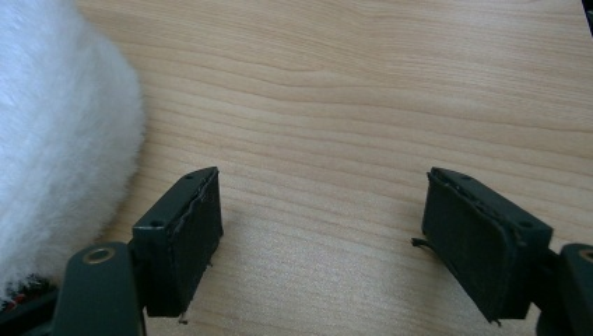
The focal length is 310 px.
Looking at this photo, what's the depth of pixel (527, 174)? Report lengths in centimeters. 11.7 cm
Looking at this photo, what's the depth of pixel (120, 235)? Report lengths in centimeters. 10.6 cm
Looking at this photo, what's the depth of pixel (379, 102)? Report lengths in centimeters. 13.4 cm
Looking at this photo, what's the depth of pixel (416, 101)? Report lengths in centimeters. 13.4 cm
